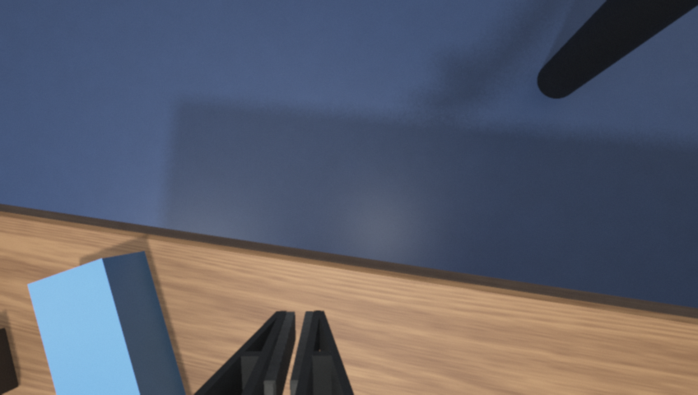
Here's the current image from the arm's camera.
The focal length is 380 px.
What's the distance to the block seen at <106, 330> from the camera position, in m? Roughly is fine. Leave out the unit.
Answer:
0.16
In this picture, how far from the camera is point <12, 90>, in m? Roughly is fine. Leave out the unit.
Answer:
1.15
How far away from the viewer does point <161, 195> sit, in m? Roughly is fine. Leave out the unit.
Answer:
1.07
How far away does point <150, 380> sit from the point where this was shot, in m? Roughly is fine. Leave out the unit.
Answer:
0.17
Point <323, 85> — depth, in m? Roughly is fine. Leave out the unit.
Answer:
0.99
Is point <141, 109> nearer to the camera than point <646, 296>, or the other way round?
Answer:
point <646, 296>
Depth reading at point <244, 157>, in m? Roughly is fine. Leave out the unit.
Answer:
1.03
